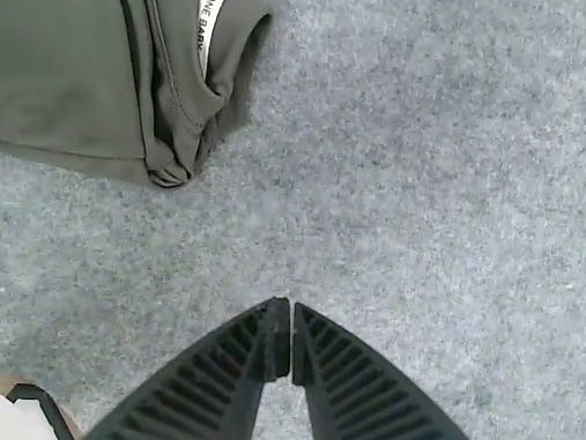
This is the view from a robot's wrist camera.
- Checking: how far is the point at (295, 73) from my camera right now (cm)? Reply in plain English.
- The camera is separated from the point at (295, 73) by 26.8cm.
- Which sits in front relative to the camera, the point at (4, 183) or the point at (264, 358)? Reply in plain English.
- Comparing the point at (4, 183) with the point at (264, 358), the nearer to the camera is the point at (264, 358).
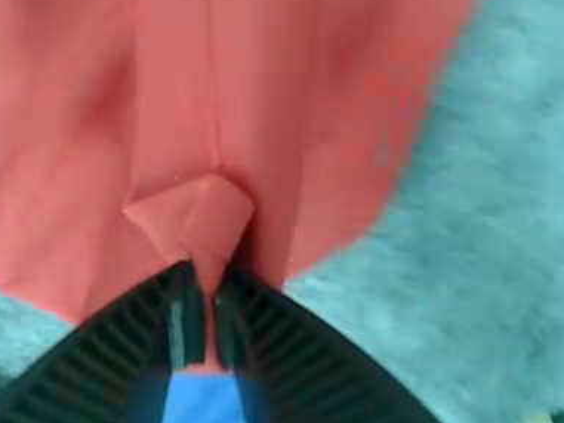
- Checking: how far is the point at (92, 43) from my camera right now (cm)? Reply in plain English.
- The camera is separated from the point at (92, 43) by 17.0cm.
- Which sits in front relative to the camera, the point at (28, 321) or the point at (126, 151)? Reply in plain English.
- Comparing the point at (28, 321) with the point at (126, 151), the nearer to the camera is the point at (126, 151).
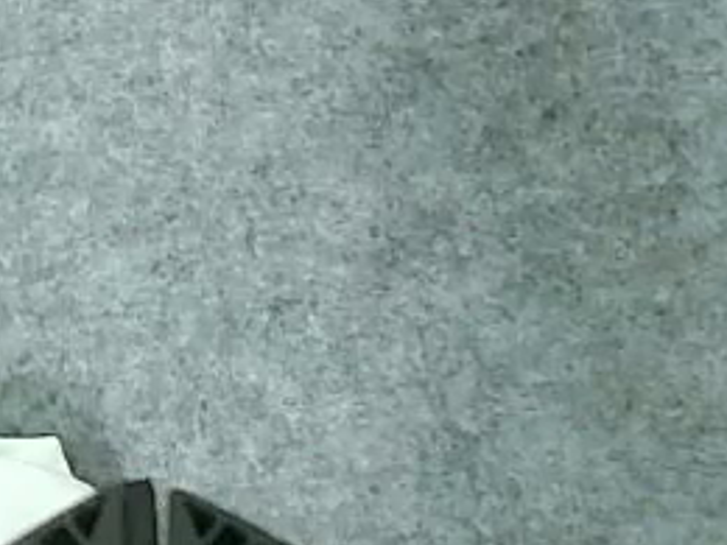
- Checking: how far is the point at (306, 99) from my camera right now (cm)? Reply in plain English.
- The camera is separated from the point at (306, 99) by 31.5cm.
